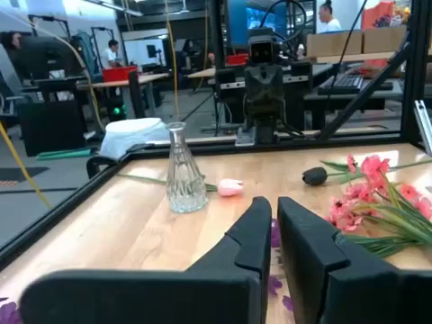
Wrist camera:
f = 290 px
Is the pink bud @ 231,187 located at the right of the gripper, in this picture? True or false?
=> false
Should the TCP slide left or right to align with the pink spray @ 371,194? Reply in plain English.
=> The lateral correction needed for the pink spray @ 371,194 is to the right.
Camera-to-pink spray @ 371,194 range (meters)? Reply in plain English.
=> In camera coordinates, the pink spray @ 371,194 has a depth of 0.425 m.
